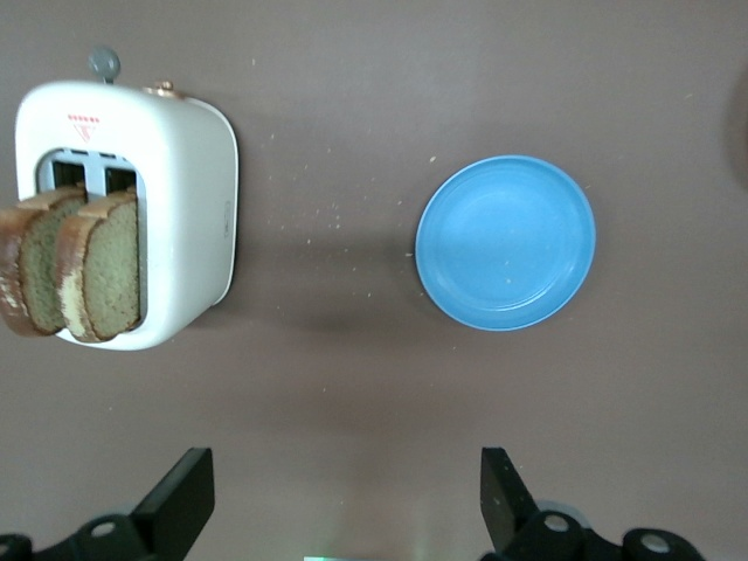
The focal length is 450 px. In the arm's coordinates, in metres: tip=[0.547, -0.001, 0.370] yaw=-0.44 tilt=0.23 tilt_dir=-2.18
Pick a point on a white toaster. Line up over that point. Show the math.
White toaster: pixel (110, 137)
Where the gripper would land: (381, 236)
Gap right in the picture: about -0.202 m
Gap up in the picture: about 0.114 m
Picture right, in the arm's axes = (cos(yaw), sin(yaw)) = (cos(-0.44), sin(-0.44)) = (0.905, -0.426)
Picture up, in the arm's axes = (-sin(yaw), cos(yaw)) = (0.426, 0.905)
Move = gap right * picture right + gap up * picture up = -0.202 * (0.905, -0.426) + 0.114 * (0.426, 0.905) = (-0.134, 0.189) m
New position = tip + move = (0.547, -0.001) + (-0.134, 0.189) = (0.413, 0.188) m
Distance to move = sqrt((-0.134)^2 + 0.189^2) = 0.232 m
Lined up already (within 0.02 m)? 0.232 >= 0.02, so no
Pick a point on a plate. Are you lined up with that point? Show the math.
Plate: pixel (505, 239)
Where the gripper would land: (381, 236)
Gap right in the picture: about 0.143 m
Gap up in the picture: about -0.004 m
Picture right, in the arm's axes = (cos(yaw), sin(yaw)) = (cos(-0.44), sin(-0.44)) = (0.905, -0.426)
Picture up, in the arm's axes = (-sin(yaw), cos(yaw)) = (0.426, 0.905)
Move = gap right * picture right + gap up * picture up = 0.143 * (0.905, -0.426) + (-0.004) * (0.426, 0.905) = (0.128, -0.065) m
New position = tip + move = (0.547, -0.001) + (0.128, -0.065) = (0.675, -0.066) m
Distance to move = sqrt(0.128^2 + (-0.065)^2) = 0.144 m
Lined up (within 0.02 m)? 0.144 >= 0.02, so no
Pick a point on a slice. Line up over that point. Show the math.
Slice: pixel (29, 224)
Where the gripper would land: (381, 236)
Gap right in the picture: about -0.233 m
Gap up in the picture: about 0.058 m
Picture right, in the arm's axes = (cos(yaw), sin(yaw)) = (cos(-0.44), sin(-0.44)) = (0.905, -0.426)
Picture up, in the arm's axes = (-sin(yaw), cos(yaw)) = (0.426, 0.905)
Move = gap right * picture right + gap up * picture up = -0.233 * (0.905, -0.426) + 0.058 * (0.426, 0.905) = (-0.186, 0.152) m
New position = tip + move = (0.547, -0.001) + (-0.186, 0.152) = (0.361, 0.151) m
Distance to move = sqrt((-0.186)^2 + 0.152^2) = 0.240 m
Lined up already (within 0.02 m)? 0.240 >= 0.02, so no
